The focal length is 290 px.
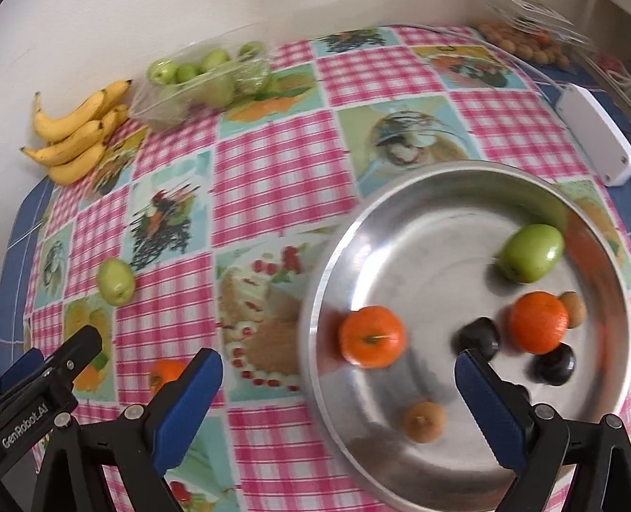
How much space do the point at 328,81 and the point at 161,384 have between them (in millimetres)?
328

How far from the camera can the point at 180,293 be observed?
0.219 m

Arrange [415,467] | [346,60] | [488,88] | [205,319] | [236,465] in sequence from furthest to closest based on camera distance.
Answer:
1. [346,60]
2. [488,88]
3. [205,319]
4. [236,465]
5. [415,467]

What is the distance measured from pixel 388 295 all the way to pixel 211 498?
0.207m

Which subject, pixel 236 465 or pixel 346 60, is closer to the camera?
pixel 236 465

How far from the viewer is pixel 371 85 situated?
0.262 metres

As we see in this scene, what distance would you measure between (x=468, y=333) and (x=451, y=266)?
0.052 m

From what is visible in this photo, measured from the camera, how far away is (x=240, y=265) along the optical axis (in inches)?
8.49

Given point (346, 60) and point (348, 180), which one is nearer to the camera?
point (348, 180)

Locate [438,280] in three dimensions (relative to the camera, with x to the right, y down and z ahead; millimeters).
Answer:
(82, 16, 180)

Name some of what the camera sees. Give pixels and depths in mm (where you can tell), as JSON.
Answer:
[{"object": "mandarin", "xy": [165, 373], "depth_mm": 166}, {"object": "steel bowl", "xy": [432, 192], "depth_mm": 182}, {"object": "loose green fruit", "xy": [116, 280], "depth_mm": 205}, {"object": "white box", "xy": [596, 136]}]

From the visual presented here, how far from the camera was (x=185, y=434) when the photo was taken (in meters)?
0.072

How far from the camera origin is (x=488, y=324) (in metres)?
0.142

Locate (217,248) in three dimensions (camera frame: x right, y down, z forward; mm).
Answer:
(-80, -6, 226)

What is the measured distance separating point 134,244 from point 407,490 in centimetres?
30.9

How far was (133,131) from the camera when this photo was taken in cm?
35.0

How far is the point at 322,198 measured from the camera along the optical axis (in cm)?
22.2

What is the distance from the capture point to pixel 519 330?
0.441ft
